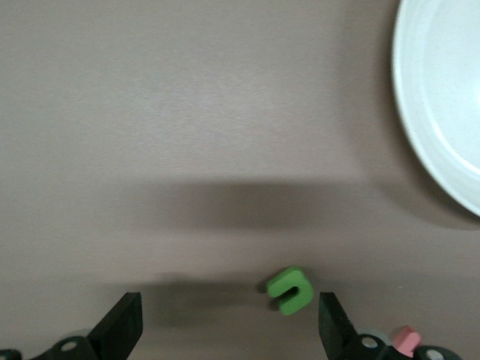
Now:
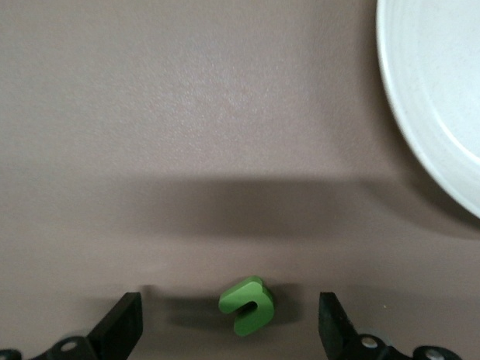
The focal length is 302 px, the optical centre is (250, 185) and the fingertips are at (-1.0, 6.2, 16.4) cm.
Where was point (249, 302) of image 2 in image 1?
[292, 287]
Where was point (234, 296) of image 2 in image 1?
[281, 283]
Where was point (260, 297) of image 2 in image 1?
[301, 283]
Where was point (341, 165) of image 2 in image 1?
[356, 168]
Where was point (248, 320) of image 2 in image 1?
[292, 302]
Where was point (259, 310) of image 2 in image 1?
[300, 294]
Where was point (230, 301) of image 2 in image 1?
[277, 287]
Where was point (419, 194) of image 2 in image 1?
[426, 193]
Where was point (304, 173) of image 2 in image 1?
[316, 173]
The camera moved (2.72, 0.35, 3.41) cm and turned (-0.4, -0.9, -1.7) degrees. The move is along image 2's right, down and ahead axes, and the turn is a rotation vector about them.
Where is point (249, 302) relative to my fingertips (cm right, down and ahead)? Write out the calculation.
Same point in image 1: (292, 287)
Lens distortion: small
Corrected for the turn = (292, 287) rotated by (0.4, 0.9, 1.7) degrees = (294, 286)
Shift in x = 294 - 249 = 45 px
Pixels from centre = 294 - 250 = 44 px
Depth = (focal length * move right - pixels from centre * move ahead) / shift = (302 * 2.72 - 44 * 3.41) / 45 = (821.44 - 150.04) / 45 = 671.4 / 45 = 14.9 cm
Right of the camera = (x - centre x) * depth / focal length = (249 - 250) * 14.9 / 302 = 0.0 cm
Down from the camera = (y - centre y) * depth / focal length = (302 - 185) * 14.9 / 302 = 5.8 cm
From the fingertips = (right, down, depth) - fingertips = (0.0, 5.8, 14.9) - (-1.0, 6.2, 16.4) = (1.0, -0.4, -1.5) cm
Would closing now pinch that exact spot? yes
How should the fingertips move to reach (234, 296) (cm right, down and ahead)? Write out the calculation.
Same point in image 1: (281, 283)
Lens distortion: small
Corrected for the turn = (281, 283) rotated by (0.4, 0.9, 1.7) degrees = (283, 282)
Shift in x = 283 - 234 = 49 px
Pixels from centre = 283 - 250 = 33 px
Depth = (focal length * move right - pixels from centre * move ahead) / shift = (302 * 2.72 - 33 * 3.41) / 49 = (821.44 - 112.53) / 49 = 708.91 / 49 = 14.5 cm
Right of the camera = (x - centre x) * depth / focal length = (234 - 250) * 14.5 / 302 = -0.8 cm
Down from the camera = (y - centre y) * depth / focal length = (296 - 185) * 14.5 / 302 = 5.3 cm
From the fingertips = (right, down, depth) - fingertips = (-0.8, 5.3, 14.5) - (-1.0, 6.2, 16.4) = (0.2, -0.9, -1.9) cm
Would closing now pinch that exact spot? maybe
